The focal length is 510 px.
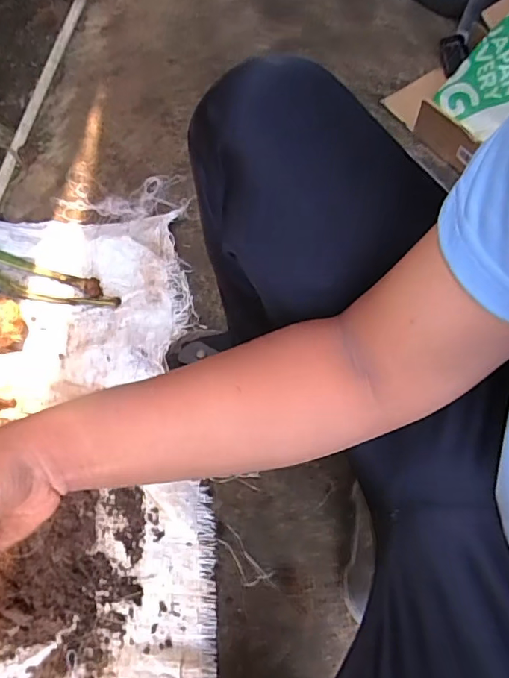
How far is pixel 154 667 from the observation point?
0.63 meters

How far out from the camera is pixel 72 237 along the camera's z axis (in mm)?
865

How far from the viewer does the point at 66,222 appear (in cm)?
87.8

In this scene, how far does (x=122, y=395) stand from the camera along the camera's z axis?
342 mm

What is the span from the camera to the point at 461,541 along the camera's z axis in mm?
387

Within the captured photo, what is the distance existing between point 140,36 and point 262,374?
0.99m

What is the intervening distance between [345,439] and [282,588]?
38.7 centimetres

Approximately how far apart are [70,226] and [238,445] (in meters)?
0.66

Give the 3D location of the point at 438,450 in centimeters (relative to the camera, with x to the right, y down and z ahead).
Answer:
(14.4, 8.7, 41.1)

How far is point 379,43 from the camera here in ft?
3.46

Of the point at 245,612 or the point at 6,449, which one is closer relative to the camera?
the point at 6,449

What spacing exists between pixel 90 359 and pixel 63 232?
0.25 metres

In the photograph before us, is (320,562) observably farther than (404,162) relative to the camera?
Yes

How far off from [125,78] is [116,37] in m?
0.11

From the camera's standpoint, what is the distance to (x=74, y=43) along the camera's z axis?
1.03 metres

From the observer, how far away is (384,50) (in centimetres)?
104.6

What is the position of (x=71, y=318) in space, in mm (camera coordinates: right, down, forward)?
(-297, -34, 812)

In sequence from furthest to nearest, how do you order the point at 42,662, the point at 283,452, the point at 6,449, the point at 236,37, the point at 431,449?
the point at 236,37 → the point at 42,662 → the point at 431,449 → the point at 283,452 → the point at 6,449

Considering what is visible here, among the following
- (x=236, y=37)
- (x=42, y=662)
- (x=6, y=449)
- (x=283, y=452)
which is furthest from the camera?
(x=236, y=37)

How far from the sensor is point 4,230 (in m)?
0.85

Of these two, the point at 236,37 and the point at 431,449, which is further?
the point at 236,37

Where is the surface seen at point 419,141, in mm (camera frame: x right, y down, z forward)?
(306, -369, 954)

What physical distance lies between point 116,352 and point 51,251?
225 millimetres
